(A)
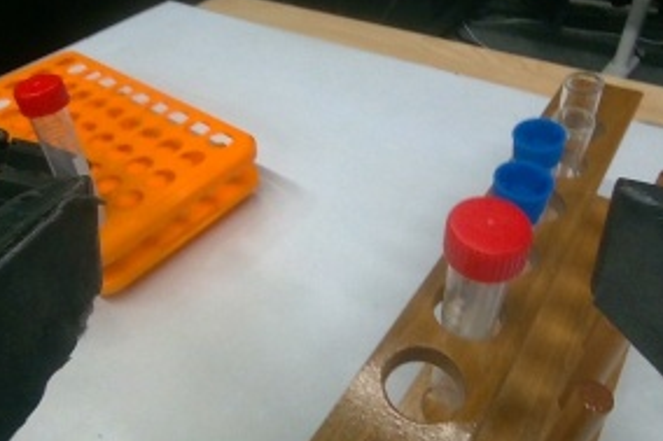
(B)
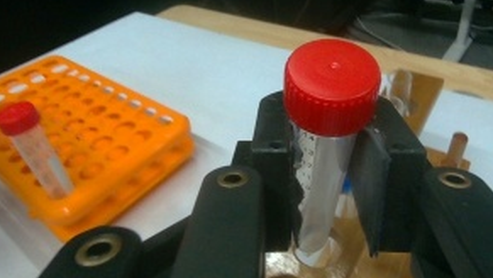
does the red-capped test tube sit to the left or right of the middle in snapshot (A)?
right
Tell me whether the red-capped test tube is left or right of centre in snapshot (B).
left
